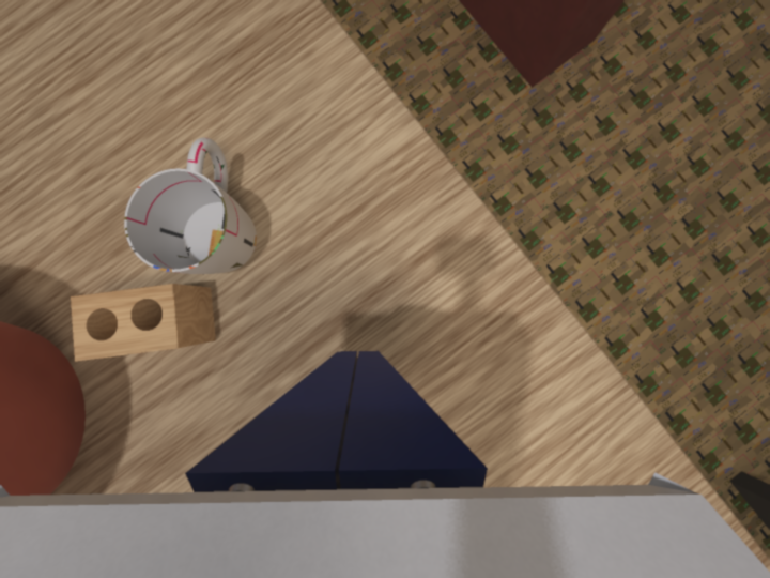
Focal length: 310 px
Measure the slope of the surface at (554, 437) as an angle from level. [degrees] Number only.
0
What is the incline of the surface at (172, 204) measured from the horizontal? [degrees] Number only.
84
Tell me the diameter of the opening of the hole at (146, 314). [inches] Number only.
1
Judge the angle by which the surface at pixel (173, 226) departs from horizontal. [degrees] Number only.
82
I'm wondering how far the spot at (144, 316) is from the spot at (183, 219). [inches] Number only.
3
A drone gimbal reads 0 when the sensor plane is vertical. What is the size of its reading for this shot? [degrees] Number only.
87
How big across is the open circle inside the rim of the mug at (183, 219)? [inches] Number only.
3
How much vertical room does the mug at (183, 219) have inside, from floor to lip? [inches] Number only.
2
